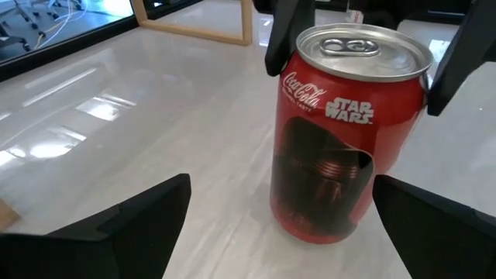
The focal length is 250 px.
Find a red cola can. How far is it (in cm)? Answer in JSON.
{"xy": [352, 97], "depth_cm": 9.6}
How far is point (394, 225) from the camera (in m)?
0.090
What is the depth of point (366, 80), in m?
0.094
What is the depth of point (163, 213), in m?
0.082
